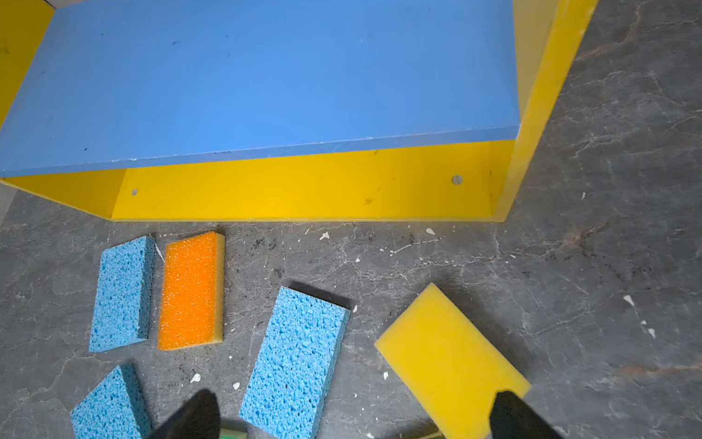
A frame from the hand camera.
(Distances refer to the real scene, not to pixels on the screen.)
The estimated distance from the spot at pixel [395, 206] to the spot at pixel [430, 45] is 6 inches.
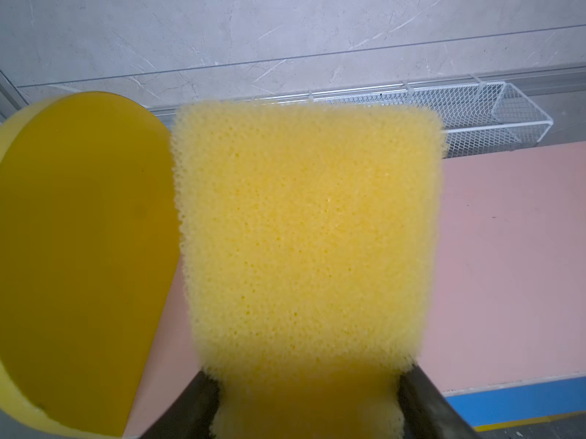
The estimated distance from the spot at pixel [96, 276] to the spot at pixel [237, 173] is 5 inches.
